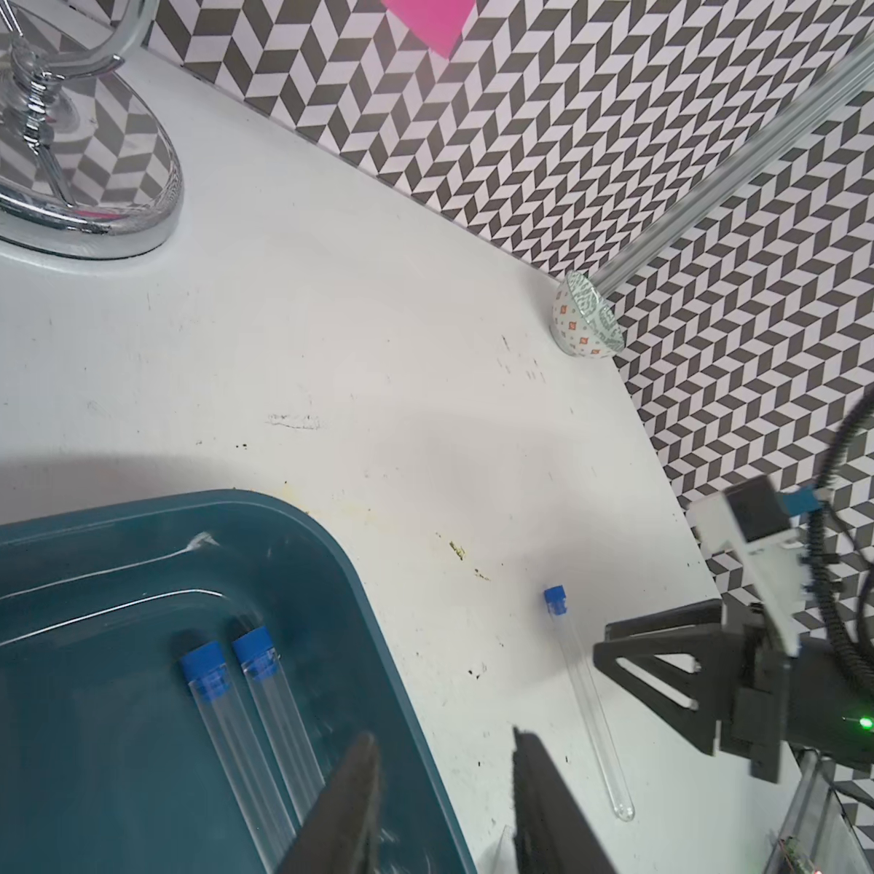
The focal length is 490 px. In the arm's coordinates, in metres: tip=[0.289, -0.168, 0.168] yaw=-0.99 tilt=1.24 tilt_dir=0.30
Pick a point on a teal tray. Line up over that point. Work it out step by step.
Teal tray: pixel (346, 577)
Where the gripper would land: (164, 802)
Offset right in the picture ≈ 0.034 m
Offset up in the picture ≈ 0.074 m
Picture right, in the arm's axes = (cos(yaw), sin(yaw)) = (cos(-0.99), sin(-0.99)) = (0.549, -0.836)
Picture up, in the arm's axes = (-sin(yaw), cos(yaw)) = (0.836, 0.549)
Move = offset right * picture right + offset up * picture up = 0.034 * (0.549, -0.836) + 0.074 * (0.836, 0.549) = (0.081, 0.012) m
Goal = tip + move = (0.289, -0.168) + (0.081, 0.012) = (0.370, -0.156) m
Distance to move = sqrt(0.081^2 + 0.012^2) = 0.082 m
Lined up already (within 0.02 m)? 0.082 >= 0.02, so no
